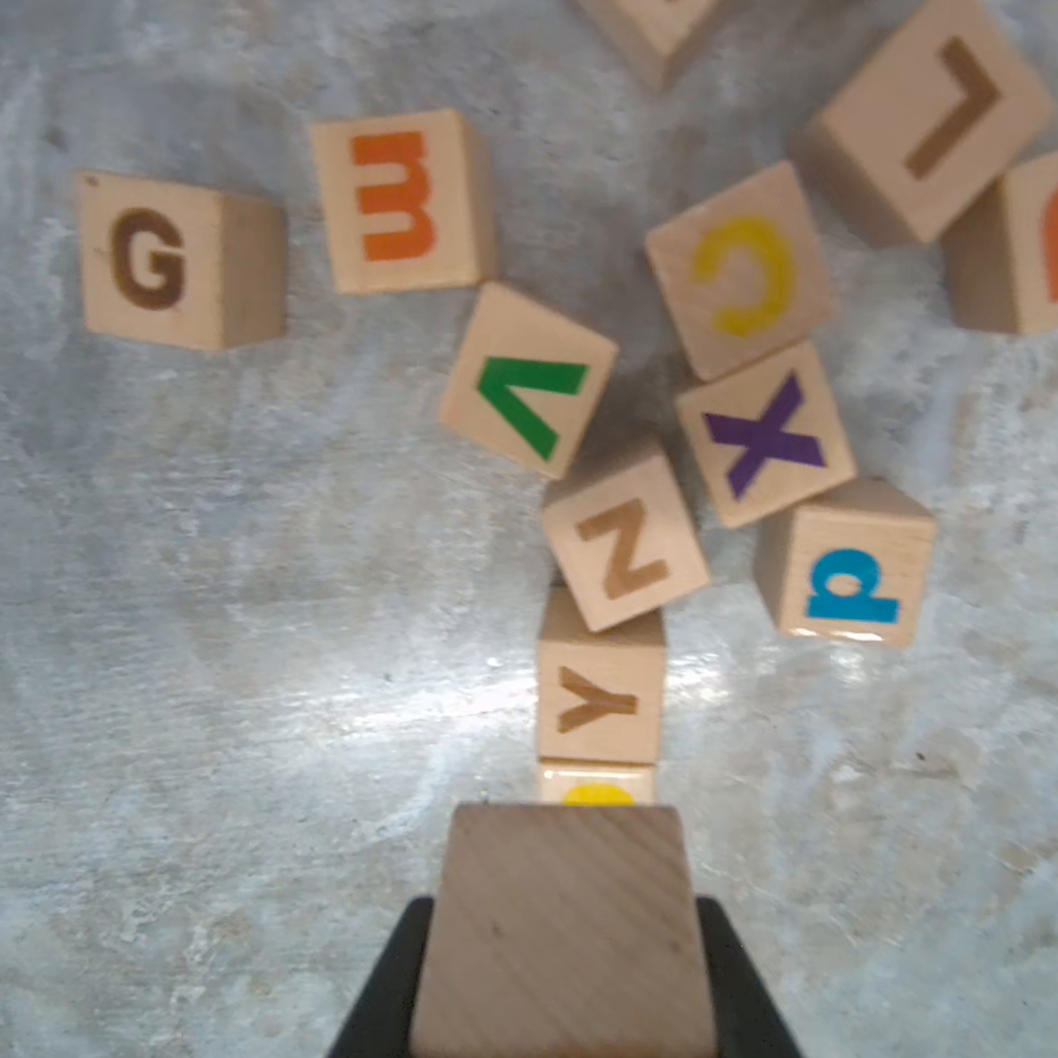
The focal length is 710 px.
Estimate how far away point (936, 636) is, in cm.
18.9
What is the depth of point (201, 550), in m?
0.195
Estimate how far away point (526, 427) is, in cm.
14.9
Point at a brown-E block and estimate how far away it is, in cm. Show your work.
Pixel: (566, 1039)
Edge pixels: (419, 984), (708, 984)
Size in the image = 708 - 419 = 289 px
True size ≈ 3.0 cm
Depth = focal length · true size / size in the image = 710 · 3.0 / 289 = 7.4 cm
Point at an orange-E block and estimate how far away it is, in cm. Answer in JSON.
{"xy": [404, 173], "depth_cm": 13.6}
